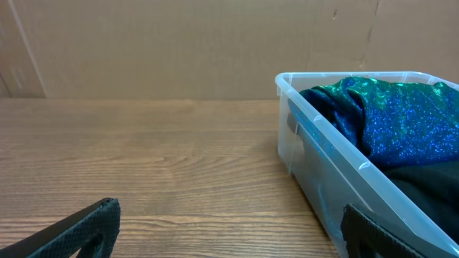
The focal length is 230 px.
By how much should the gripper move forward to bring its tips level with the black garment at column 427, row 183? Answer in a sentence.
The forward distance from the fingertips along the gripper's axis to the black garment at column 427, row 183 is 0.056 metres.
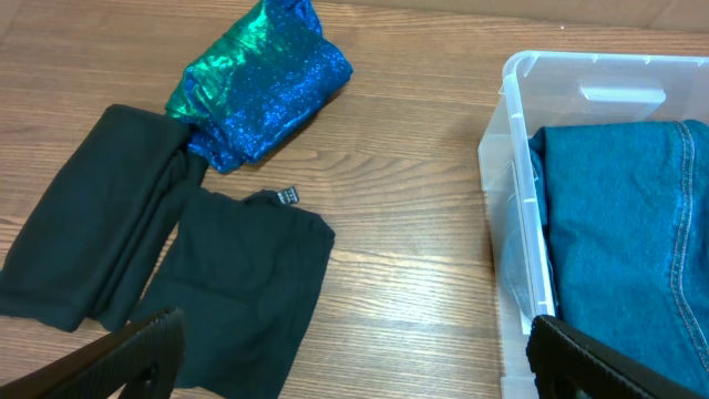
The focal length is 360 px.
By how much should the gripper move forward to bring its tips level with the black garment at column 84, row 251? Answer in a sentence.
The forward distance from the fingertips along the gripper's axis to the black garment at column 84, row 251 is 0.220 metres.
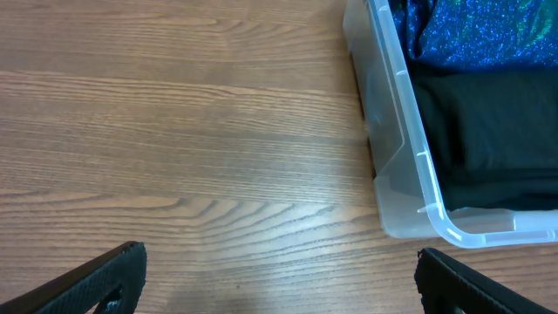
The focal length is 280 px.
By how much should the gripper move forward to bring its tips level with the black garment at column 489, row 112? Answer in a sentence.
The forward distance from the fingertips along the gripper's axis to the black garment at column 489, row 112 is 0.159 metres.
